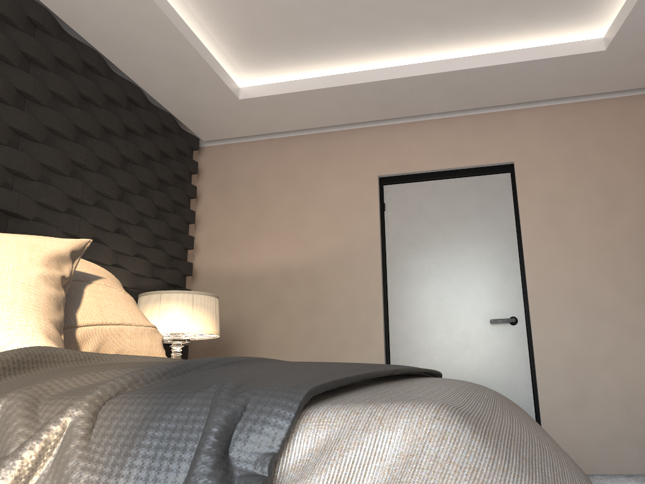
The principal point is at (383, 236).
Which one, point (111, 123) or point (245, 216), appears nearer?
point (111, 123)

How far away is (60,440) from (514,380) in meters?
3.45

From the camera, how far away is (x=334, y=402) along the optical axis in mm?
561

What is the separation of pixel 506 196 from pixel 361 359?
1.55 m

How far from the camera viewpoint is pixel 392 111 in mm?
4043

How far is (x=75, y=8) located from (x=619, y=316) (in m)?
3.62

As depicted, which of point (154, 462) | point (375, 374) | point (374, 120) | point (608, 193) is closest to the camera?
point (154, 462)

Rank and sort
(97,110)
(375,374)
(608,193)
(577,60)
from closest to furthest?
(375,374) → (97,110) → (577,60) → (608,193)

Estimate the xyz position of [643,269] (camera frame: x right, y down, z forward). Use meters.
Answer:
(1.71, 0.22, 3.64)

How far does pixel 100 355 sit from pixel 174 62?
287 centimetres

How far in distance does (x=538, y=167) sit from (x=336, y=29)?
5.51 feet

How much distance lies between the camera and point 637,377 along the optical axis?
11.4ft

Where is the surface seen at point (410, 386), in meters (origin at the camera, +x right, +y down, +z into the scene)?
(0.04, 0.21, 0.77)

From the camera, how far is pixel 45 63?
280 centimetres

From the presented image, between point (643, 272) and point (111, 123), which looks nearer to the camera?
point (111, 123)

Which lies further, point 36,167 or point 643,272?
point 643,272

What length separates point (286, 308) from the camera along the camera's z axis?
404cm

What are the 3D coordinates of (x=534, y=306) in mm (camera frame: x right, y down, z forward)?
(1010, 469, 3709)

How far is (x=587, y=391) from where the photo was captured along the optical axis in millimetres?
3518

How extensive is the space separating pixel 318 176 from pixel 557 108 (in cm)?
184

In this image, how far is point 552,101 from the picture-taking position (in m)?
4.04

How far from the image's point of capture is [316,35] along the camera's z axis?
343 centimetres

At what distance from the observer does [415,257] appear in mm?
4003
